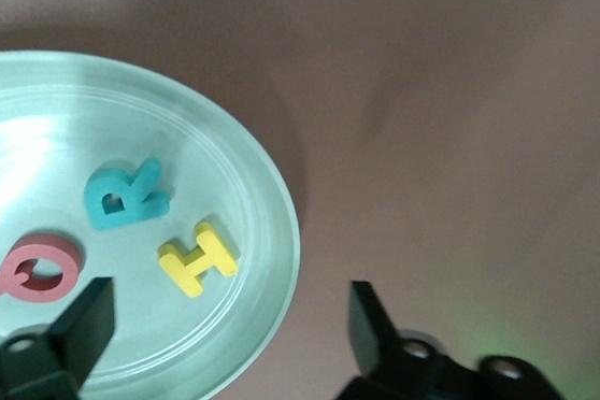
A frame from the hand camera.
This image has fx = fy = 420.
Before I do anything, I need to know how wide the small pink letter at pixel (15, 281) is. (Unit: cm) Leave out the unit. -> 3.2
Tell me the distance from the camera to the pale mint green plate at pixel (13, 128). (Unit: cm) Leave out the unit. -> 16.2
